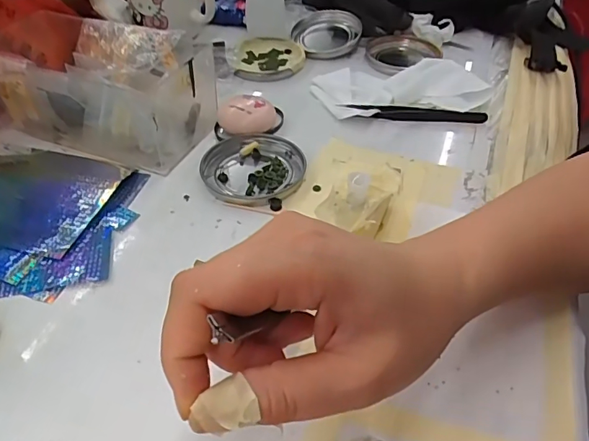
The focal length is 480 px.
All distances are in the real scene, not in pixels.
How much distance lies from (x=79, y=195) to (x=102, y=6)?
9.30 inches

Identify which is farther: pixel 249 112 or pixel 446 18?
pixel 446 18

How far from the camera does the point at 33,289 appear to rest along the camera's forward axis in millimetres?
290

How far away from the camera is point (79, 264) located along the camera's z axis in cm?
30.3

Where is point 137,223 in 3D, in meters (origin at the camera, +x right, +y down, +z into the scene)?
(-0.110, 0.002, 0.333)

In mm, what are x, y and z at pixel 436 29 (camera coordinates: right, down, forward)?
(160, -215, 534)

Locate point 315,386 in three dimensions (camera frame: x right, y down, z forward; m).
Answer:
(0.007, 0.055, 0.157)

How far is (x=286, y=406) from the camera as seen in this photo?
0.154 metres

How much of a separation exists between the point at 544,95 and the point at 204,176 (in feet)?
1.075

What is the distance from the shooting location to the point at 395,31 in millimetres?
536

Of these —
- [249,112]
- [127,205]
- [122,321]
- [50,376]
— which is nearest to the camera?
[50,376]

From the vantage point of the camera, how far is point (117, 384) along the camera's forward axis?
0.245 metres

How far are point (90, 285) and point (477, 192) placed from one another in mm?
277

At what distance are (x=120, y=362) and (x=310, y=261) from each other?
0.504 ft

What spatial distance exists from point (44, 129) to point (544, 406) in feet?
1.328

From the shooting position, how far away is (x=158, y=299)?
0.287 metres

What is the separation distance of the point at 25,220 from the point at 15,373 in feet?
0.391

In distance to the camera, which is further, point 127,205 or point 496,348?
point 127,205

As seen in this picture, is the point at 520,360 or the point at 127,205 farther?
the point at 127,205

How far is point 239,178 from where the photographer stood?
1.215 ft

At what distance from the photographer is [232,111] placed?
0.396 m

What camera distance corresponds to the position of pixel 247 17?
0.541 metres

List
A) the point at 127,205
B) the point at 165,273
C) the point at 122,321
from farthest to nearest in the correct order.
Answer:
the point at 127,205 > the point at 165,273 > the point at 122,321
